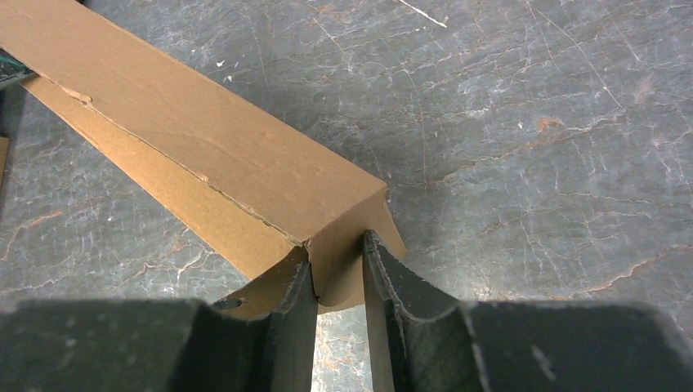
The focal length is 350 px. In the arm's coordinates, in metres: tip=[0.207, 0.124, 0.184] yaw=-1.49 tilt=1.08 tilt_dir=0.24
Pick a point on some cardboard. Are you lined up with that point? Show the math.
Cardboard: pixel (268, 195)
Spot straight below the gripper: (341, 236)
Gap right in the image ≈ -0.020 m
Gap up in the image ≈ 0.014 m
Image right, in the arm's axes = (cos(yaw), sin(yaw)) = (cos(-1.49), sin(-1.49)) = (0.081, -0.997)
Image up, in the arm's axes = (-sin(yaw), cos(yaw)) = (0.997, 0.081)
Move = gap right × image right + gap up × image up = -0.020 × (0.081, -0.997) + 0.014 × (0.997, 0.081) = (0.012, 0.021) m
Goal = tip + move = (0.207, 0.124) + (0.012, 0.021) = (0.219, 0.145) m
Distance to move = √(0.012² + 0.021²) = 0.024 m
Lined up (within 0.02 m)? 0.024 ≥ 0.02, so no
